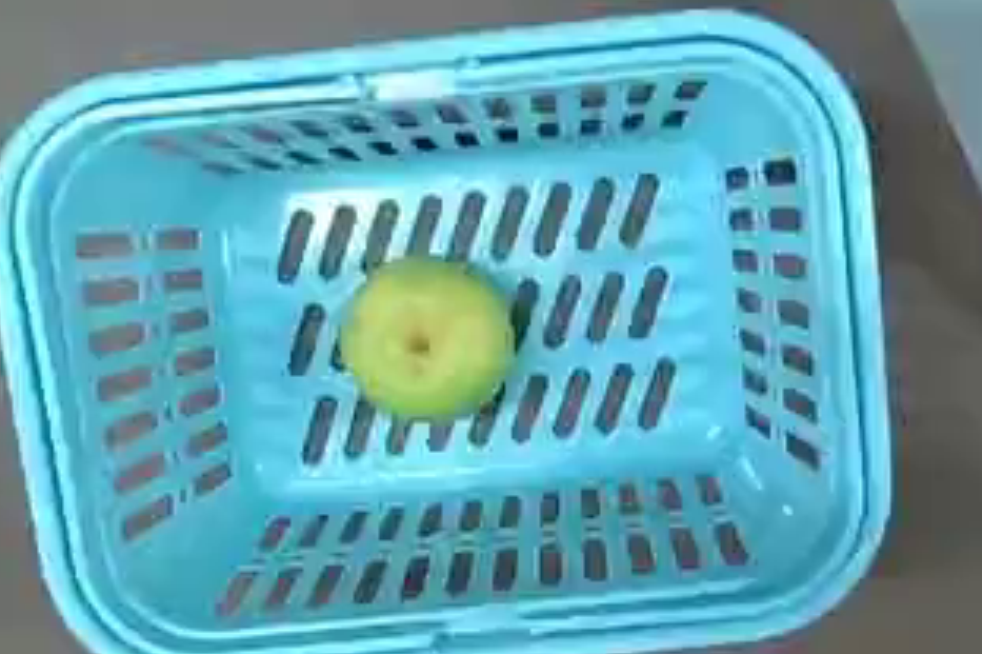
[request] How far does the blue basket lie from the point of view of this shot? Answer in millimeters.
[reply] 609 millimeters
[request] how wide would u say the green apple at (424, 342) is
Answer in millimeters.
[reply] 79 millimeters
